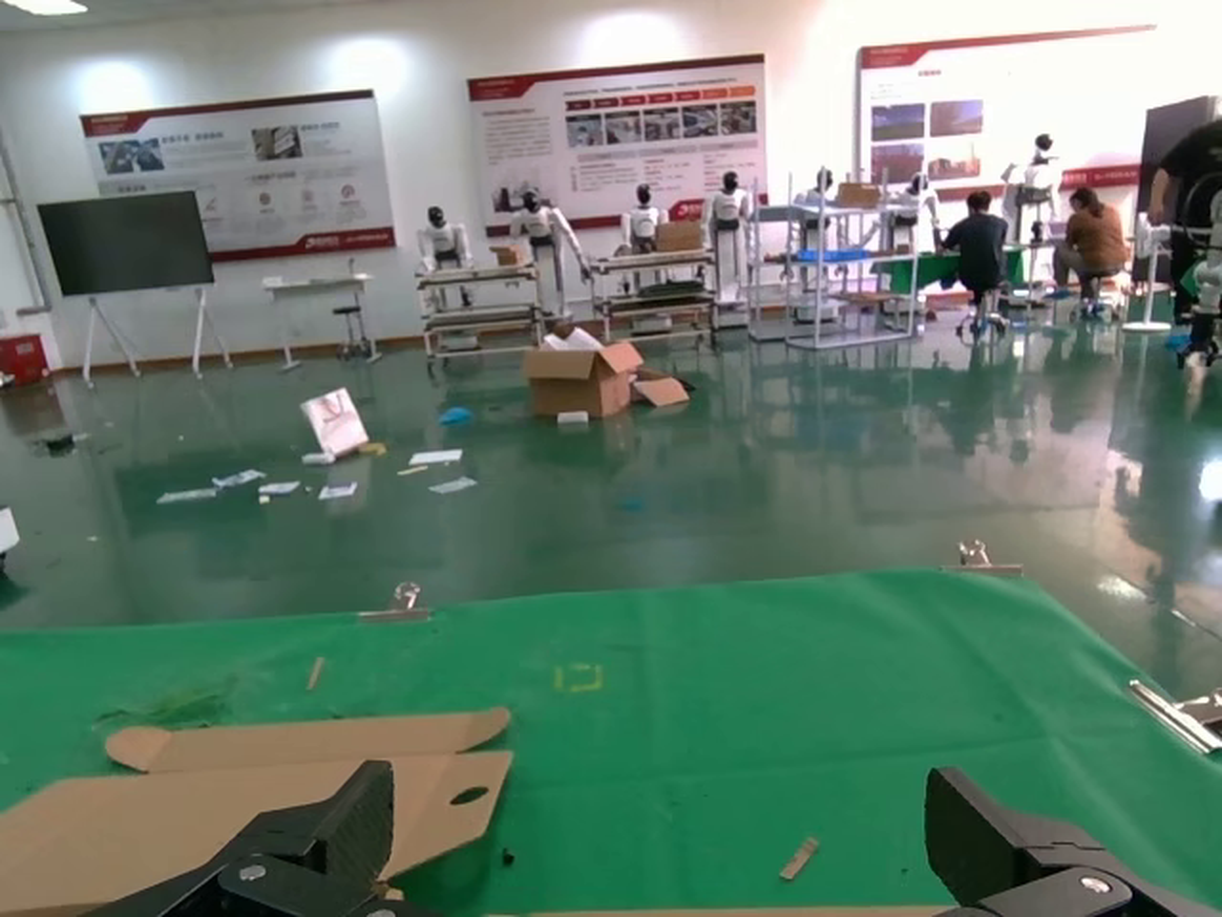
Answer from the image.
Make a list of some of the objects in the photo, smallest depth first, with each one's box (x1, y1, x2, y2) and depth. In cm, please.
1. open cardboard box: [0, 709, 512, 917]; 44.2 cm
2. white humanoid robot: [1001, 134, 1062, 245]; 610.9 cm
3. white humanoid robot: [892, 172, 939, 252]; 620.6 cm
4. black display screen: [38, 191, 214, 296]; 632.2 cm
5. red box: [0, 334, 48, 386]; 632.7 cm
6. white humanoid robot: [703, 172, 752, 329]; 639.3 cm
7. white humanoid robot: [510, 191, 590, 317]; 646.3 cm
8. white humanoid robot: [418, 206, 479, 352]; 647.7 cm
9. white humanoid robot: [621, 183, 672, 334]; 648.4 cm
10. white standing desk: [263, 273, 382, 373]; 652.5 cm

